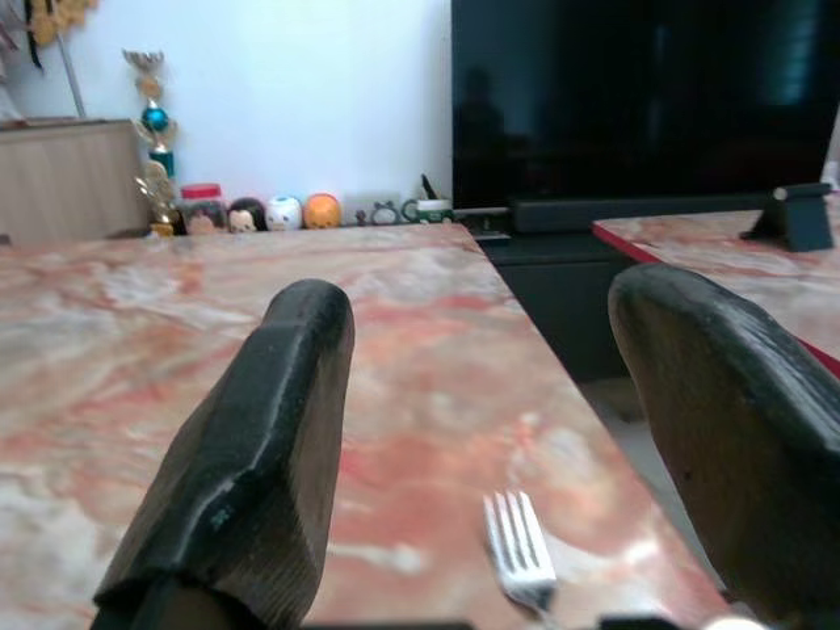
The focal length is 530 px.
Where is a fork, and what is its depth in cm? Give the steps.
Position in the image: (515, 534)
Edges: (497, 568), (548, 552)
Size in the image = √((548 - 497)² + (568 - 552)²) = 53 px
Actual size ≈ 2.6 cm
Depth = focal length · actual size / size in the image = 530 · 2.6 / 53 = 26.0 cm
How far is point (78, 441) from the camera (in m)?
0.35
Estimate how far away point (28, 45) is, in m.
1.33
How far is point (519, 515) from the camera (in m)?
0.27
